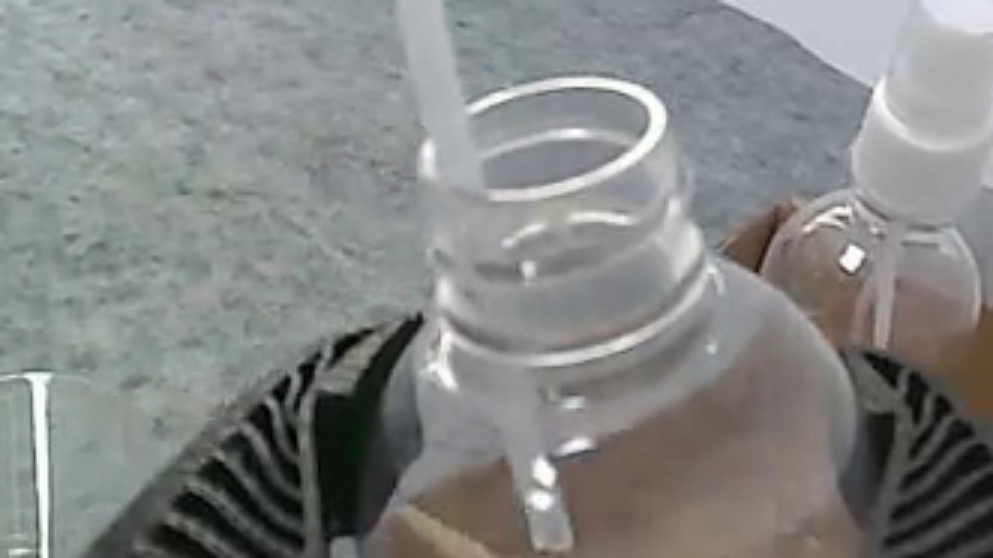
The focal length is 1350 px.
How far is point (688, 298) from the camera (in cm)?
10.5
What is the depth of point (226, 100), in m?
0.429
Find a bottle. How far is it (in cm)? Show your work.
Position in the image: (616, 493)
Edges: (376, 439), (859, 439)
Apparent size = 859 − 376 = 483 px
Physical size ≈ 3.9 cm
Distance = focal length × physical size ÷ apparent size = 1350 × 3.9 ÷ 483 = 10.9 cm
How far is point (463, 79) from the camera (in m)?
0.481
